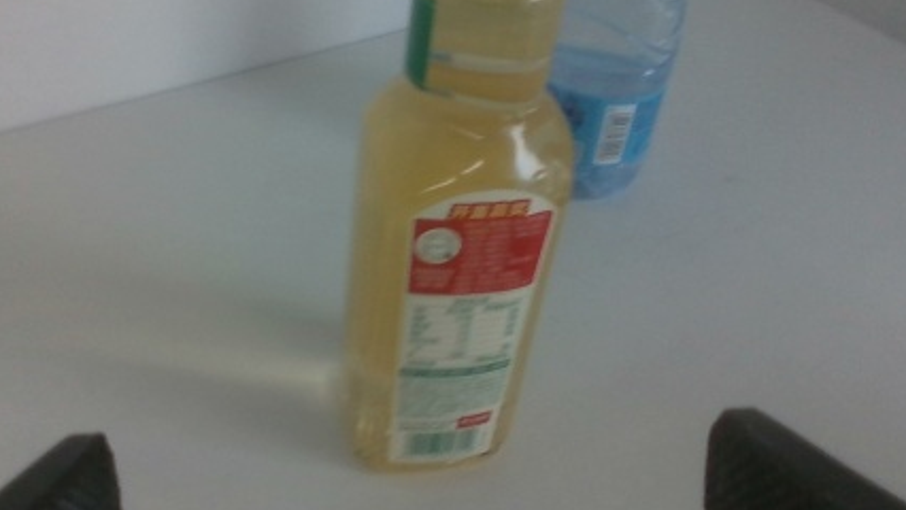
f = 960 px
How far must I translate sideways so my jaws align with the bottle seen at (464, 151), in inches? 0.7 inches to the right
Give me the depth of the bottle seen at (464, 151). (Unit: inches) 10.1 inches
